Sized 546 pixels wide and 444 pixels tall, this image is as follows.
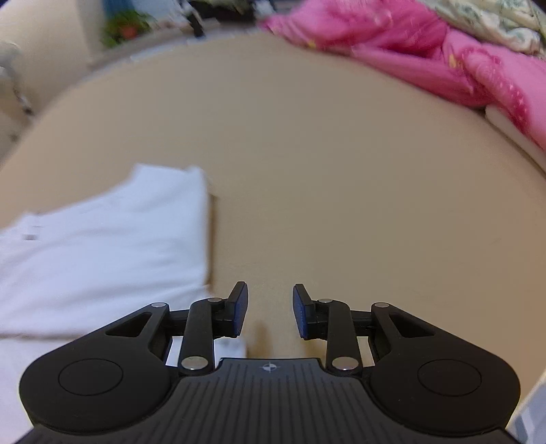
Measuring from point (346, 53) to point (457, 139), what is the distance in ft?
1.650

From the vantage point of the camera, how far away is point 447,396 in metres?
0.039

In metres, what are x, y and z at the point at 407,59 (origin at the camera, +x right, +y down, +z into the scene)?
(0.368, -0.461, 0.509)

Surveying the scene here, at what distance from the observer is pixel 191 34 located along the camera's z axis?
1289 millimetres

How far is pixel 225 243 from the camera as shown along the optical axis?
0.763 feet

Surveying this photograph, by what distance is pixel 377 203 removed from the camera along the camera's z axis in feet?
0.845

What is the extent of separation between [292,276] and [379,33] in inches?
30.05

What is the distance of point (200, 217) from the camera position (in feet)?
0.731

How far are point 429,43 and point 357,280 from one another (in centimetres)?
76.7

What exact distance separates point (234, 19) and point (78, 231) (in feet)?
5.819

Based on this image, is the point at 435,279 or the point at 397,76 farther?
the point at 397,76

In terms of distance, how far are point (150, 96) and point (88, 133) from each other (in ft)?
0.586

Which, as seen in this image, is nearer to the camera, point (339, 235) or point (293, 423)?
point (293, 423)

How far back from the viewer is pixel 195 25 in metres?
1.239

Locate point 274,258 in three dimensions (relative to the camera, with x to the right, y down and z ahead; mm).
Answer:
(2, 26, 220)

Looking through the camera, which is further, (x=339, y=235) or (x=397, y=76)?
(x=397, y=76)

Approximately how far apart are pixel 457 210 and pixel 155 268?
12.99 inches

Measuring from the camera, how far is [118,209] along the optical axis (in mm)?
250

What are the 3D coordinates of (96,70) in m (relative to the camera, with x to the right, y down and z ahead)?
(-1.271, -1.137, 1.234)

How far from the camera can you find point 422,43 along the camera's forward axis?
0.504m

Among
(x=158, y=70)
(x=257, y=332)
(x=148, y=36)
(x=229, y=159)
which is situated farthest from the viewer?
(x=148, y=36)

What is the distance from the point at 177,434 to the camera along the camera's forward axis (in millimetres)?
34

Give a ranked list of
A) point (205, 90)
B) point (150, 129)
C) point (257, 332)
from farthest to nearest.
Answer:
point (205, 90)
point (150, 129)
point (257, 332)
